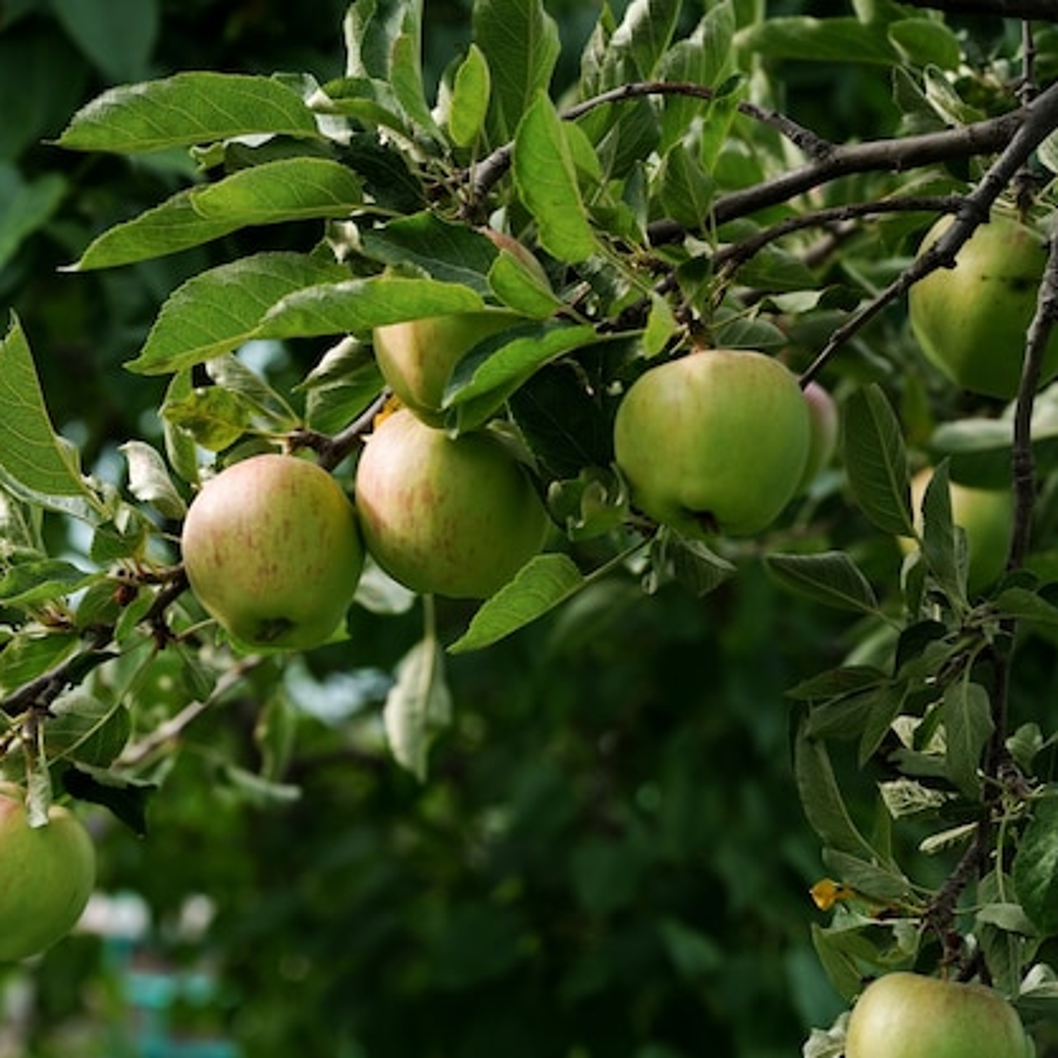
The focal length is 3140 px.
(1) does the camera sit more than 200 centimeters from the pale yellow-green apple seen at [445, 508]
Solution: no
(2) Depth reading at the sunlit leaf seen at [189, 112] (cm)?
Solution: 105.8 centimeters
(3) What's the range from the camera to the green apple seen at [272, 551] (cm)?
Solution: 108.1 centimeters
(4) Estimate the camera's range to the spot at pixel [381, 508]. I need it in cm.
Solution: 109.2 centimeters
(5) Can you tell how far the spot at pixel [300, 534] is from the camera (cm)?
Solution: 108.8 centimeters
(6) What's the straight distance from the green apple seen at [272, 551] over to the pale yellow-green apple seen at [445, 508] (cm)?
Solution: 6.1 centimeters
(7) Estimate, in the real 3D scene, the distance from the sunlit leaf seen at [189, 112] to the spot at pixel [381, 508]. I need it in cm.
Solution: 15.2 centimeters
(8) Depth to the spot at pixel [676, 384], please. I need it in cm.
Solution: 103.5 centimeters
